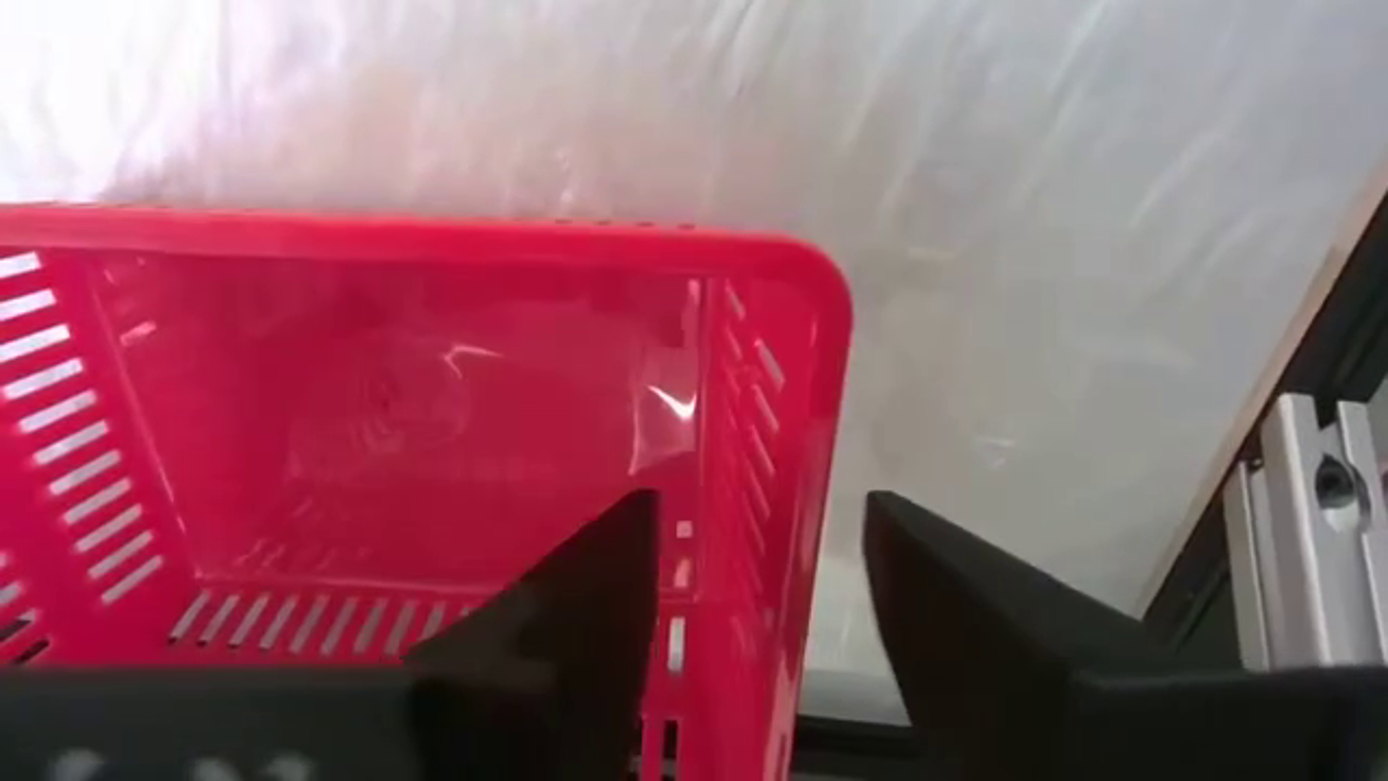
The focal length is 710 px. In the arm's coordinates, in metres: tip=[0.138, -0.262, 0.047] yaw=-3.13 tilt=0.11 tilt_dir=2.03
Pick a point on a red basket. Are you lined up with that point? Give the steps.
Red basket: pixel (335, 404)
Spot straight below the gripper: (765, 519)
Gap right in the picture: about -0.086 m
Gap up in the picture: about -0.001 m
Picture right, in the arm's axes = (cos(yaw), sin(yaw)) = (cos(-3.13), sin(-3.13)) = (-1.000, -0.012)
Picture up, in the arm's axes = (-sin(yaw), cos(yaw)) = (0.012, -1.000)
Move = gap right * picture right + gap up * picture up = -0.086 * (-1.000, -0.012) + (-0.001) * (0.012, -1.000) = (0.086, 0.002) m
Target = tip + move = (0.138, -0.262) + (0.086, 0.002) = (0.224, -0.260) m
Distance to move = sqrt(0.086^2 + 0.002^2) = 0.086 m
Lined up (within 0.02 m)? 0.086 >= 0.02, so no
